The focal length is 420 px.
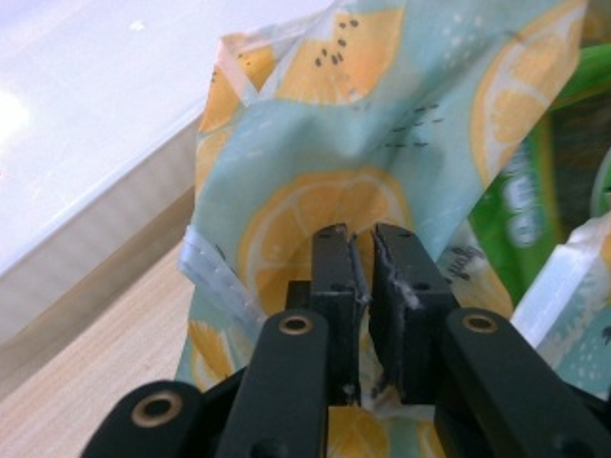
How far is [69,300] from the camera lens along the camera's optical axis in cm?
16.3

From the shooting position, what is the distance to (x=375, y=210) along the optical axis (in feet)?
0.34

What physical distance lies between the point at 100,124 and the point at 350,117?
15.0 cm

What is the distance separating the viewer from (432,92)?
96mm

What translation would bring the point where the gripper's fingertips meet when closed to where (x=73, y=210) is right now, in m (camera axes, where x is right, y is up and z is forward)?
(-0.090, 0.013, 0.024)

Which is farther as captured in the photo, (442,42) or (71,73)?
(71,73)

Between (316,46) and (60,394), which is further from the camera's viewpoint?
(60,394)

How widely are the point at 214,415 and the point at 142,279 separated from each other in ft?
0.38

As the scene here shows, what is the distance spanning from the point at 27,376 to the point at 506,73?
179mm

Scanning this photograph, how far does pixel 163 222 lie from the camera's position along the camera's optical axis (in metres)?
0.18

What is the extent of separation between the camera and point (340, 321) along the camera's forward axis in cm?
7.4

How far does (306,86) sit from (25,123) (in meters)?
0.17

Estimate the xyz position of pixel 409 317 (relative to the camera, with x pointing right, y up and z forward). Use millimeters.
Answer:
(18, -16, 71)

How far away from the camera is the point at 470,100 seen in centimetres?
9.4

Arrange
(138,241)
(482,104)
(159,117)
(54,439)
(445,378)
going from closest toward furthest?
(445,378)
(482,104)
(54,439)
(138,241)
(159,117)

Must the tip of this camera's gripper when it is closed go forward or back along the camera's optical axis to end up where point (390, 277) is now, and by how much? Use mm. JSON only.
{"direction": "back", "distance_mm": 31}

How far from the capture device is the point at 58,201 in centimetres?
18.0

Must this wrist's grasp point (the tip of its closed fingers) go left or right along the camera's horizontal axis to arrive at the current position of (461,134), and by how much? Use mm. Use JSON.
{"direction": "right", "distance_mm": 20}

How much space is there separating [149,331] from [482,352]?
13.0cm

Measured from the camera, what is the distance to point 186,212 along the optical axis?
179 mm

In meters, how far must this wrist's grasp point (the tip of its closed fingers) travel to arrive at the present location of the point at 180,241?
0.09

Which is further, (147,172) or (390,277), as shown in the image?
(147,172)

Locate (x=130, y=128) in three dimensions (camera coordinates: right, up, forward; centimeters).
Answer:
(-8.1, 4.7, 19.7)

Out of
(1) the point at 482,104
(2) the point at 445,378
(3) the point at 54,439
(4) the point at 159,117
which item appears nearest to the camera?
(2) the point at 445,378

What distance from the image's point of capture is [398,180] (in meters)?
0.10

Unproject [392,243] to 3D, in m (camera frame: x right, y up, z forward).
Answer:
(0.019, -0.003, 0.091)

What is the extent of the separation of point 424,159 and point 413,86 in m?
0.02
